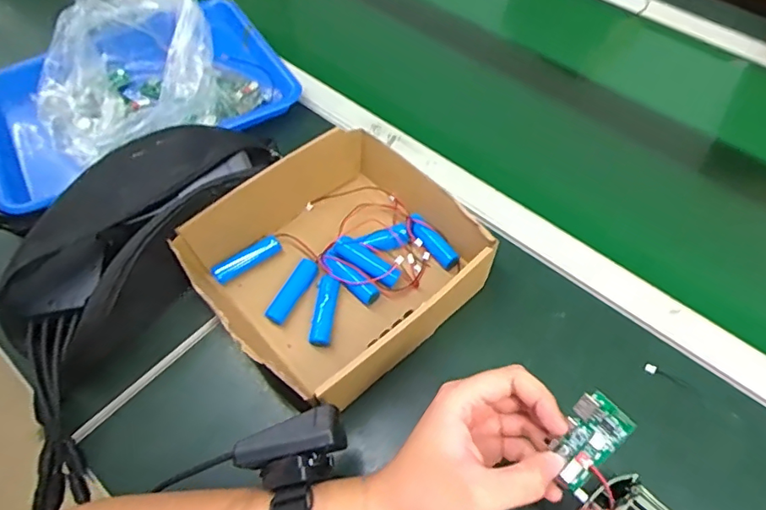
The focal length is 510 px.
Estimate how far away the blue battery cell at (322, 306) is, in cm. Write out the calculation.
Endpoints: (330, 275), (318, 346)
True span ≈ 6.6 cm
Span in pixels = √((330 − 318)² + (346 − 275)²) = 72 px
Depth = focal length × true span / span in pixels = 510 × 6.6 / 72 = 46.8 cm
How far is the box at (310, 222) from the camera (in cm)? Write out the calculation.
Endpoints: (243, 351), (437, 183)
True span ≈ 23.7 cm
Span in pixels = √((437 − 243)² + (351 − 183)²) = 257 px
Depth = focal length × true span / span in pixels = 510 × 23.7 / 257 = 47.0 cm
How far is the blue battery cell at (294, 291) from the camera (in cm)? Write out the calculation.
Endpoints: (313, 261), (271, 321)
True span ≈ 6.9 cm
Span in pixels = √((313 − 271)² + (321 − 261)²) = 73 px
Depth = focal length × true span / span in pixels = 510 × 6.9 / 73 = 48.2 cm
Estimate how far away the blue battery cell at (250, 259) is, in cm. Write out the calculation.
Endpoints: (214, 278), (279, 240)
True span ≈ 7.4 cm
Span in pixels = √((279 − 214)² + (278 − 240)²) = 75 px
Depth = focal length × true span / span in pixels = 510 × 7.4 / 75 = 50.3 cm
